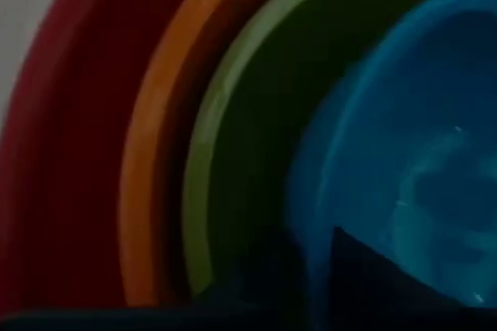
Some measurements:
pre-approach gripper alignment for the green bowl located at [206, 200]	Left: 0.03 m / up: 0.02 m
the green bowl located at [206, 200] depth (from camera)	0.09 m
